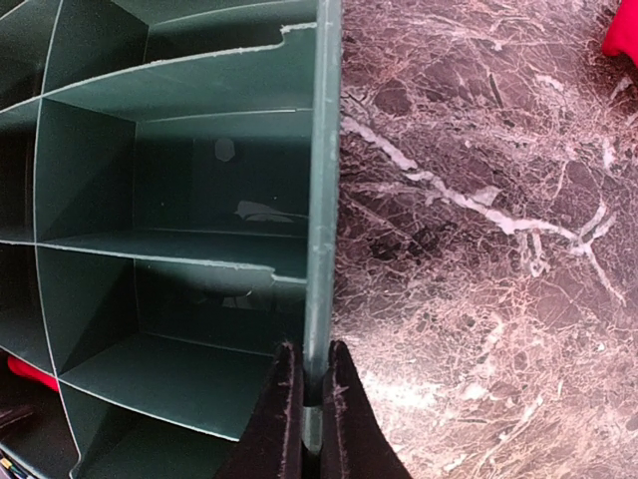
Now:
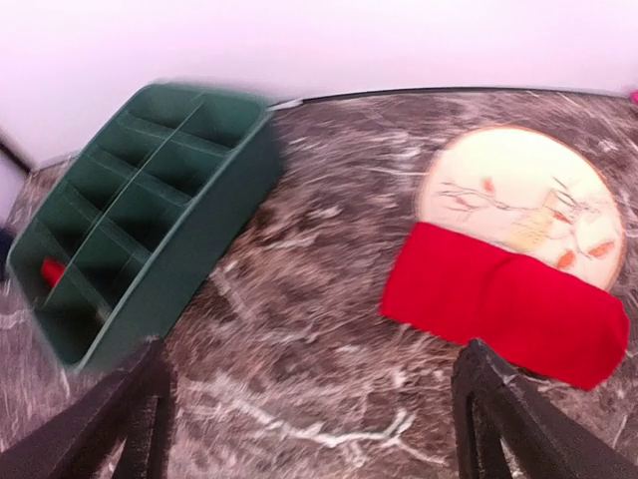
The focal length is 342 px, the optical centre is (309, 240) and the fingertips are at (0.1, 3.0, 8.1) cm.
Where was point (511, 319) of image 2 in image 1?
out of view
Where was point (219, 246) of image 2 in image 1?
out of view
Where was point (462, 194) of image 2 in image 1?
out of view
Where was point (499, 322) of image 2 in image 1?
out of view
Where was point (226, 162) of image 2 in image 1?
out of view
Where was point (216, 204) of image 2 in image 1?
out of view
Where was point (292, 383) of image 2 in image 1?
[461, 109]
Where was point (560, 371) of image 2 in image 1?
out of view
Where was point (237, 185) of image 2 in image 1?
out of view
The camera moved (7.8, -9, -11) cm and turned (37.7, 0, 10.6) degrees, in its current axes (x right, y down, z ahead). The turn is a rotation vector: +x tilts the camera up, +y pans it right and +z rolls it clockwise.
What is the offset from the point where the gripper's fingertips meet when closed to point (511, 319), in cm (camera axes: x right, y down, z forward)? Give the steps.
Match in image 1: out of view, so can't triangulate
Estimated depth ≈ 21.0 cm
Right of the camera ≈ 14.4 cm
Down from the camera ≈ 5.6 cm
Offset = (right, down, depth) − fingertips = (14.4, 5.6, 21.0) − (0.1, 3.0, 8.1) = (14.3, 2.6, 12.9) cm
Is that point where the fingertips would close? no
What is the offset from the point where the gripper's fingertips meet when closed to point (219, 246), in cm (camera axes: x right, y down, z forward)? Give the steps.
Match in image 1: out of view, so can't triangulate
Estimated depth ≈ 31.4 cm
Right of the camera = (x − centre x) × depth ÷ focal length = (219 − 309) × 31.4 ÷ 342 = -8.3 cm
Down from the camera = (y − centre y) × depth ÷ focal length = (246 − 240) × 31.4 ÷ 342 = 0.6 cm
Offset = (right, down, depth) − fingertips = (-8.3, 0.6, 31.4) − (0.1, 3.0, 8.1) = (-8.4, -2.4, 23.3) cm
Is that point where the fingertips would close? no
